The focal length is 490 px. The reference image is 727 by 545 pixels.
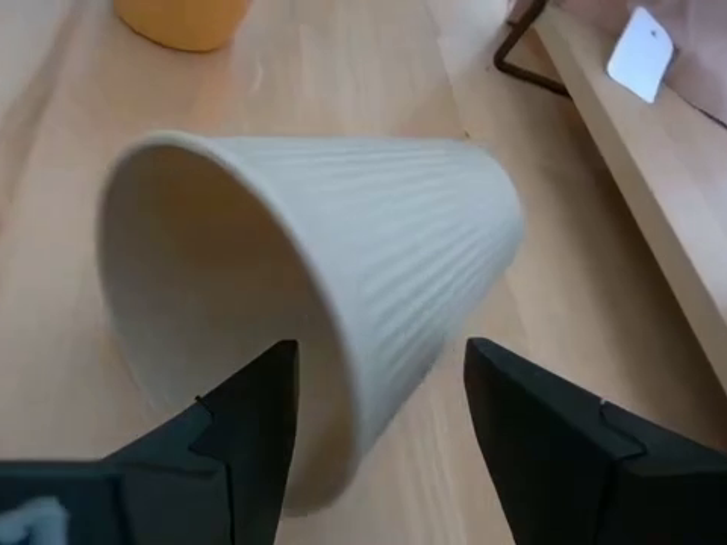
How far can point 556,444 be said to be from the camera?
7.1cm

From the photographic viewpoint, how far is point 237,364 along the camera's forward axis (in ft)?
0.442

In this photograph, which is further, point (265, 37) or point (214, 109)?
point (265, 37)

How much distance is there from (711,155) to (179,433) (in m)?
0.320

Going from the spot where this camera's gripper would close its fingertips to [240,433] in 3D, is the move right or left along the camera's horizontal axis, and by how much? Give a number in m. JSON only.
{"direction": "left", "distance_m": 0.020}

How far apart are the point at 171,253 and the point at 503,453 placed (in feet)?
0.297

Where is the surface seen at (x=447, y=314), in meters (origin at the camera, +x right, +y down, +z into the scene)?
(0.018, 0.009, 0.108)

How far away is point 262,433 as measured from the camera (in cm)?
7.3

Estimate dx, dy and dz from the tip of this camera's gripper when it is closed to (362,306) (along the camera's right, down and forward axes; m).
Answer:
(-0.004, -0.014, -0.032)

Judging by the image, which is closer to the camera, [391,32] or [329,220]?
[329,220]

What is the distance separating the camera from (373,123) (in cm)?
23.5

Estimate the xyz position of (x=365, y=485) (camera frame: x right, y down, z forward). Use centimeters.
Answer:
(0.0, 6.1, 14.0)

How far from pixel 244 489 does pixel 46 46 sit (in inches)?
7.26

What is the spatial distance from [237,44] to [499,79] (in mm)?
178

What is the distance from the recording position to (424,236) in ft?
0.332

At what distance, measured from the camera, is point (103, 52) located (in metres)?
0.182

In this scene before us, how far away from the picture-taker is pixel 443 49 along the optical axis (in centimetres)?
31.1

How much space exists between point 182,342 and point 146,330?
10 millimetres

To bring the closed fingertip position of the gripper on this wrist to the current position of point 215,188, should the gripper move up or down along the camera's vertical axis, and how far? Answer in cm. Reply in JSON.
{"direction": "up", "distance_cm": 3.9}

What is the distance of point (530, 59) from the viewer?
330 mm

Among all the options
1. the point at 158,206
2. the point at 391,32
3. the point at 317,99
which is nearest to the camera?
the point at 158,206

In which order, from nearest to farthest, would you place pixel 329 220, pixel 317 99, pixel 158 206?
pixel 329 220 < pixel 158 206 < pixel 317 99

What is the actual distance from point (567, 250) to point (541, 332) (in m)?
0.061

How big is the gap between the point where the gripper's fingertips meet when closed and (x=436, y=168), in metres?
0.049

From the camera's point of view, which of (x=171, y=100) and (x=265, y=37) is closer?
(x=171, y=100)

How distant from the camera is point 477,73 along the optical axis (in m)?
0.314

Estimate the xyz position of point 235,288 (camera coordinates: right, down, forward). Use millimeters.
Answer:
(-36, 5, 136)
